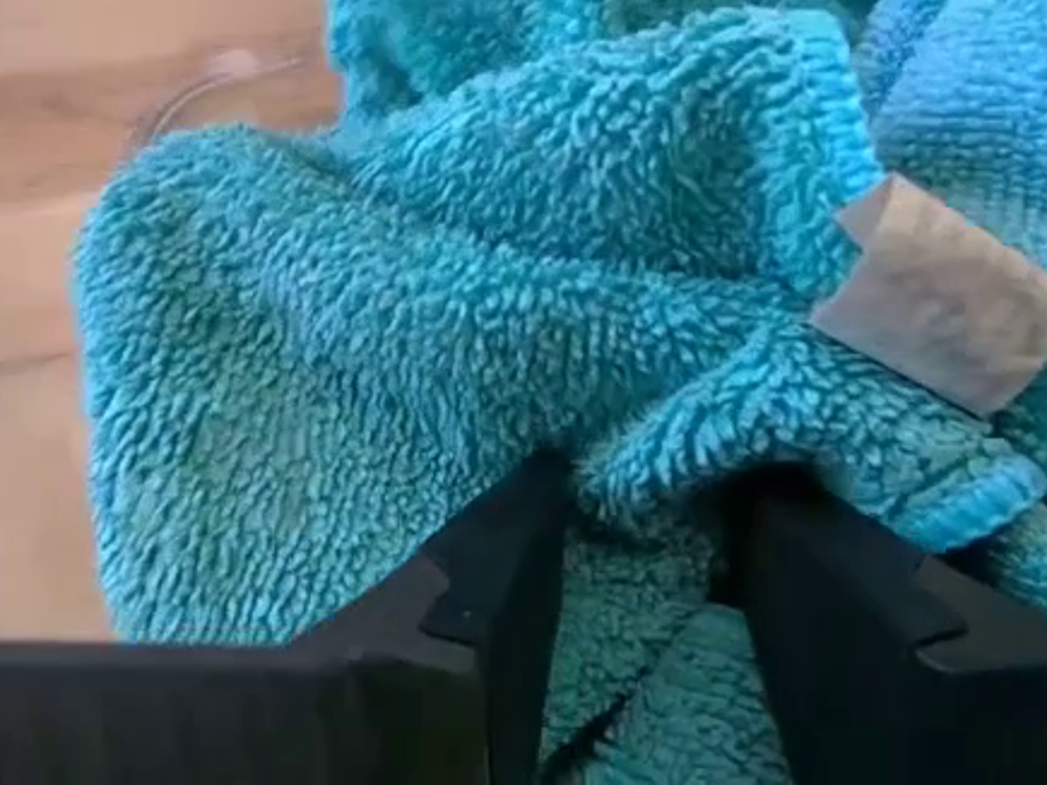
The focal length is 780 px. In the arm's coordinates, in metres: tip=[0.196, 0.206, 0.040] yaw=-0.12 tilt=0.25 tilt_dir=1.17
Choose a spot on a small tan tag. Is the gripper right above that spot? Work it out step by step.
Small tan tag: pixel (942, 292)
Spot straight below the gripper: (658, 495)
Gap right in the image ≈ 0.027 m
Gap up in the image ≈ 0.028 m
Image right, in the arm's axes = (cos(yaw), sin(yaw)) = (cos(-0.12), sin(-0.12)) = (0.993, -0.120)
Image up, in the arm's axes = (-sin(yaw), cos(yaw)) = (0.120, 0.993)
Move = gap right × image right + gap up × image up = 0.027 × (0.993, -0.120) + 0.028 × (0.120, 0.993) = (0.030, 0.025) m
Target = tip + move = (0.196, 0.206) + (0.030, 0.025) = (0.226, 0.231) m
Distance to move = √(0.030² + 0.025²) = 0.039 m
Lined up (within 0.02 m)? 0.039 ≥ 0.02, so no
